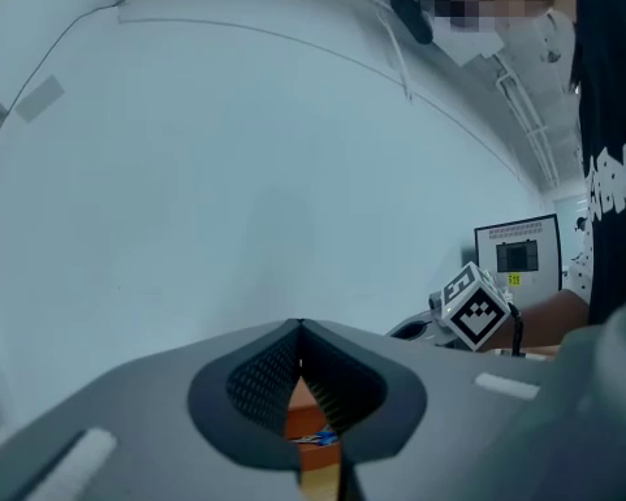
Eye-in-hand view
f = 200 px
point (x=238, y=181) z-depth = 53.3 cm
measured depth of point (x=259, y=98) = 56.2 cm
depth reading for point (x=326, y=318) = 62.7 cm
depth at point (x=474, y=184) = 115.7 cm
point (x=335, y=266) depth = 64.9 cm
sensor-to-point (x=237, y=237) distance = 52.8 cm
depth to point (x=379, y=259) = 72.7 cm
